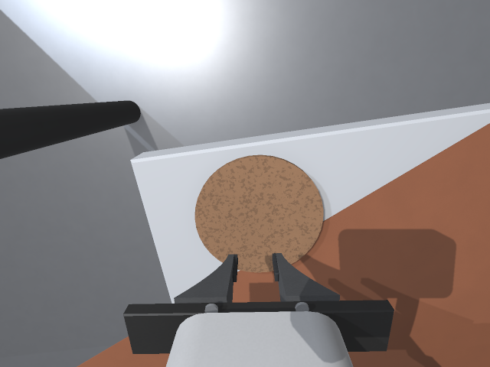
Q: How far are the fingers' ends from the coaster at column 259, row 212? Tell me briefly.
A: It measures 45 mm.
Q: For alignment with the spot at column 312, row 215, what lateral step should the arm take? Tell me briefly.
A: Probably 42 mm right.
Q: how do i move the hand so it points straight at the spot at column 249, row 270, left/right and up/down
Tell me briefly.
A: 3 mm left and 42 mm down, roughly.
Q: Tool tip moves 66 mm along its heading. Still short of the spot at column 489, row 347 afterwards? Reply YES or NO.
A: NO.
Q: Does the spot at column 489, row 347 lie left or right of the jaws? Tell me briefly.
A: Hmm, right.
